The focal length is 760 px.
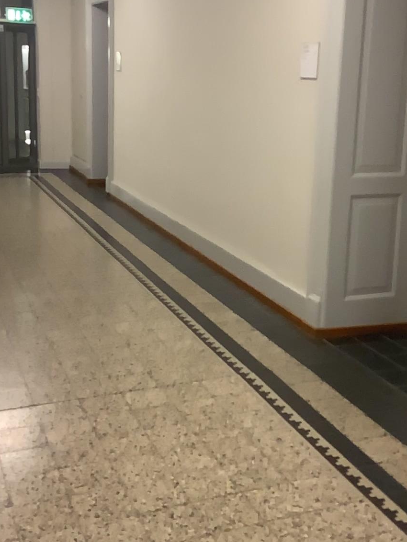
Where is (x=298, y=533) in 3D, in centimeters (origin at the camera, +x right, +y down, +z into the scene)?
(32, 89, 264)

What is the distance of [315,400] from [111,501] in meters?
1.22

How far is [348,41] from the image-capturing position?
13.5 ft

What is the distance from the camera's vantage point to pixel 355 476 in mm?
2999

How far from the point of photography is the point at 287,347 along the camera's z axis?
4.34 m

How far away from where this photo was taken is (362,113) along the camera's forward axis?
426cm

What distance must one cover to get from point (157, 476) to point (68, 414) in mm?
659

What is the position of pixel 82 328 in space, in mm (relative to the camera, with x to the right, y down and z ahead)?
(-705, 336, 4540)

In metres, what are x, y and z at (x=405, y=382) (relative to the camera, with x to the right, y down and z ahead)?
(1.03, 0.57, 3.88)

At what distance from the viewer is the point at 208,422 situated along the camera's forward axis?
11.3ft

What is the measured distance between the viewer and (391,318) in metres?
4.68

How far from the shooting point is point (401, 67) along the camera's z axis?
4.29m

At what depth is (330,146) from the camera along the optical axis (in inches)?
169

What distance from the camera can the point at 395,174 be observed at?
4.45 meters
